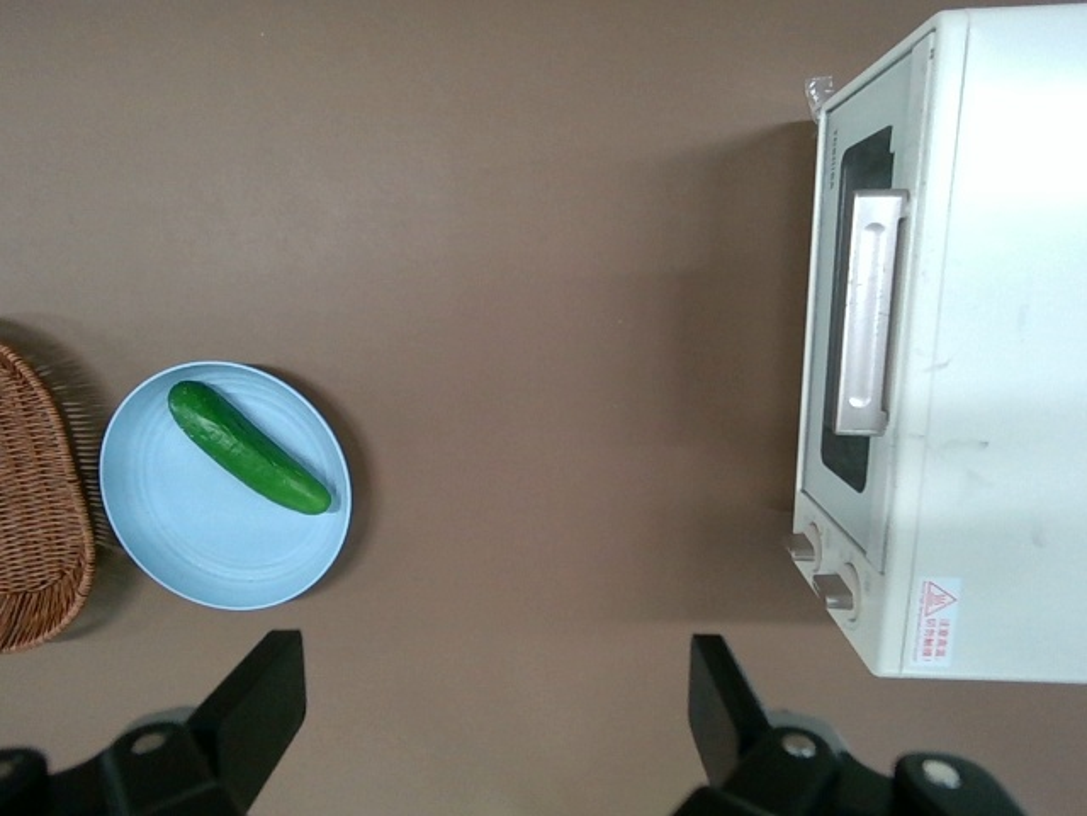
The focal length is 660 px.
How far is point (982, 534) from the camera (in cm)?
35.4
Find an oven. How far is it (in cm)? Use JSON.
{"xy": [1001, 340], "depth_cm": 33.4}
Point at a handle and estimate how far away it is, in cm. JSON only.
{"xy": [868, 310], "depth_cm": 35.2}
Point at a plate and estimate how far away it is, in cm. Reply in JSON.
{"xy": [187, 529], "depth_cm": 58.7}
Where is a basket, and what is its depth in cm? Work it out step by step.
Pixel: (34, 510)
Opposite edges: (47, 391), (47, 638)
Apparent size = 638 − 391 = 247 px
Actual size ≈ 21.8 cm
Distance from the camera = focal length × actual size / apparent size = 660 × 21.8 / 247 = 58.3 cm
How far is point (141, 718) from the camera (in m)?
0.637
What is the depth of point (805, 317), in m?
0.540
